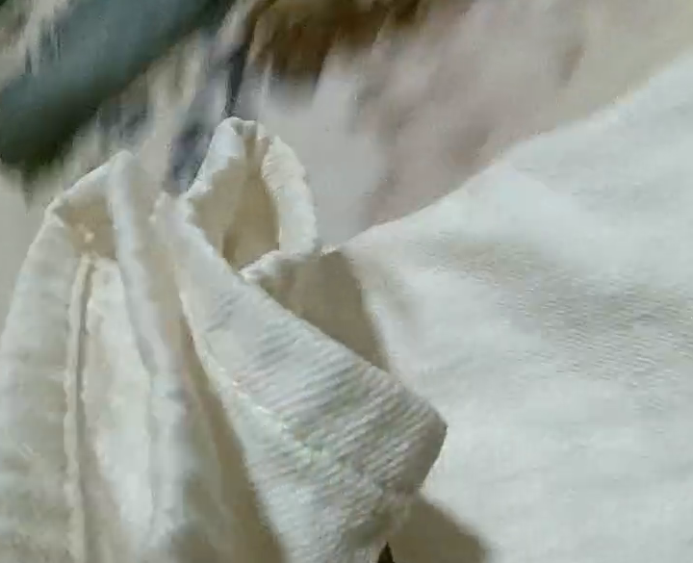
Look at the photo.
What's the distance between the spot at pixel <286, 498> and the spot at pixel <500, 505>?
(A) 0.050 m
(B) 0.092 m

(B) 0.092 m

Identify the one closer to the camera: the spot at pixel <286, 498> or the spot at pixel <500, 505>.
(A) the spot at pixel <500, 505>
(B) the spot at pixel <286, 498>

(B) the spot at pixel <286, 498>

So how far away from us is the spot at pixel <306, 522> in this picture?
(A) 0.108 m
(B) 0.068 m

(B) 0.068 m

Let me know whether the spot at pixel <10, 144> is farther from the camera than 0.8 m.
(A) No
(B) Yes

(A) No

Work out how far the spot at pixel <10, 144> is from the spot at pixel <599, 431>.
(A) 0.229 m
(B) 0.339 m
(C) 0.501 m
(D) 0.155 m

(C) 0.501 m

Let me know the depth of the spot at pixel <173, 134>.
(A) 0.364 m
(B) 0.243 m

(A) 0.364 m

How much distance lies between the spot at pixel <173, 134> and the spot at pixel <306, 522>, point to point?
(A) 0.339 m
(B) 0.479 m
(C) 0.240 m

(A) 0.339 m

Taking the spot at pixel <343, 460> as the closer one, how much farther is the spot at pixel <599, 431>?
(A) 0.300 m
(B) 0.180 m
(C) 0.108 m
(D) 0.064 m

(D) 0.064 m

